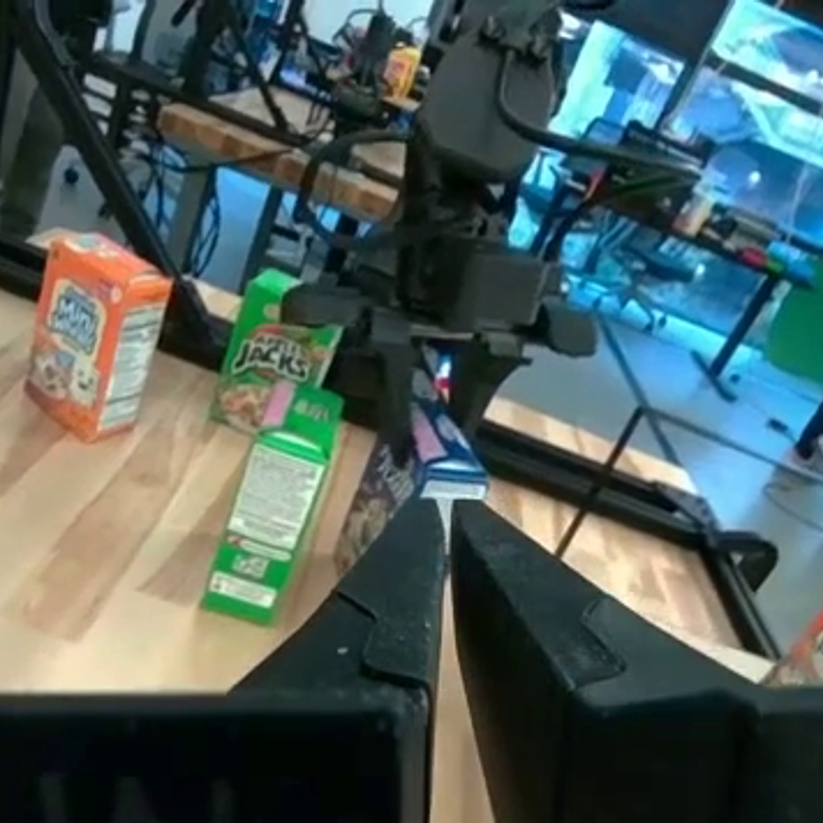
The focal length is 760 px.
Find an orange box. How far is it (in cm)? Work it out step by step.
Location: (102, 299)
Edge pixels: (79, 434), (114, 243)
Apparent size = √((114 - 79)² + (434 - 243)²) = 194 px
Physical size ≈ 13.2 cm
Distance from the camera = focal length · physical size / apparent size = 760 · 13.2 / 194 = 51.7 cm
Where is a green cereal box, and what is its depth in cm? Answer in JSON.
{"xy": [287, 465], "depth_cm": 38.1}
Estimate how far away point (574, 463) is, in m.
0.743
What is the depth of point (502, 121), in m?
0.350
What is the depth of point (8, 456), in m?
0.478
